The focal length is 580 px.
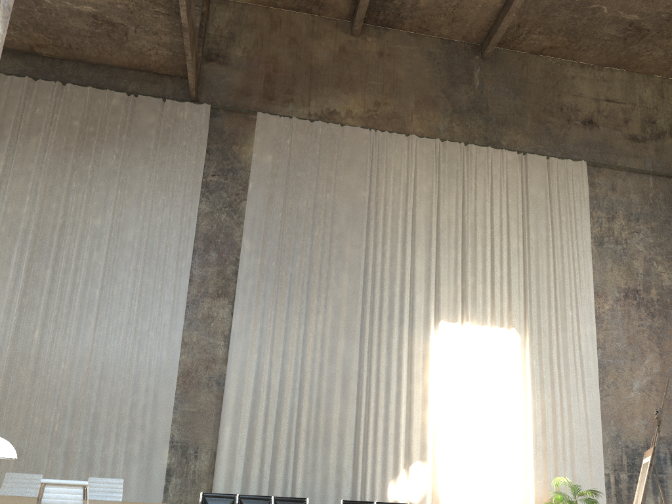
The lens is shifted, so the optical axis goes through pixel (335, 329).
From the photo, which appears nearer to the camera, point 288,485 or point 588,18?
point 288,485

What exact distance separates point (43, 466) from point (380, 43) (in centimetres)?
1150

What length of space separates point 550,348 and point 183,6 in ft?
31.4

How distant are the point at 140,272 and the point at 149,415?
274cm

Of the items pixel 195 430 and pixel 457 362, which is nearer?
pixel 195 430

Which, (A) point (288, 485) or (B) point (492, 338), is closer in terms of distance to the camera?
(A) point (288, 485)

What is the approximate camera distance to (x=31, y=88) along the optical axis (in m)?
11.7

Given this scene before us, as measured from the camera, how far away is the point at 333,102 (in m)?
12.9

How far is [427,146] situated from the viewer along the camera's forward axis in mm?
12879

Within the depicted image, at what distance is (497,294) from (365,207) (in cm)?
337

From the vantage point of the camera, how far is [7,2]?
3410 millimetres

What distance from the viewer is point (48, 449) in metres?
10.1

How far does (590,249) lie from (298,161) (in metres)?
6.80

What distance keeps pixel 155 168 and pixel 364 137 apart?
450 cm

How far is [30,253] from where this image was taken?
10.8 meters

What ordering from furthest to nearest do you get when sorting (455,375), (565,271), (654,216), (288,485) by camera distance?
1. (654,216)
2. (565,271)
3. (455,375)
4. (288,485)

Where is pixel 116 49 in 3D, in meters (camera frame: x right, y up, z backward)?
(-4.46, 5.70, -11.73)

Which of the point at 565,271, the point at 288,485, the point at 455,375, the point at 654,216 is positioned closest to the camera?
the point at 288,485

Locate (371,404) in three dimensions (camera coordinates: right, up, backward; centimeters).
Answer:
(68, -145, -1121)

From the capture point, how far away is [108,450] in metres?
10.2

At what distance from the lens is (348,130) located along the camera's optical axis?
12625 millimetres

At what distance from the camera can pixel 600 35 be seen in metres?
13.5

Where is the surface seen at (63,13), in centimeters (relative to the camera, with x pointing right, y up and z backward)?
(-512, 596, -1086)
